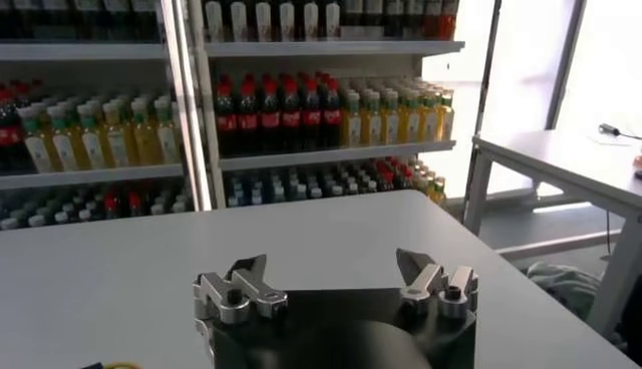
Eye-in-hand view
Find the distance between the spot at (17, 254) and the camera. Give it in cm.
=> 48.3 centimetres.
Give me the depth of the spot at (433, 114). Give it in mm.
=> 1218 millimetres.
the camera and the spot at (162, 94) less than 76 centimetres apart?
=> No.
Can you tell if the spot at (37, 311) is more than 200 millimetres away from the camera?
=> Yes.
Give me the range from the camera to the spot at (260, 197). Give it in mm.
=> 1210 millimetres.
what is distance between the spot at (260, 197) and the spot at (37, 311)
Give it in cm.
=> 84.4 centimetres.
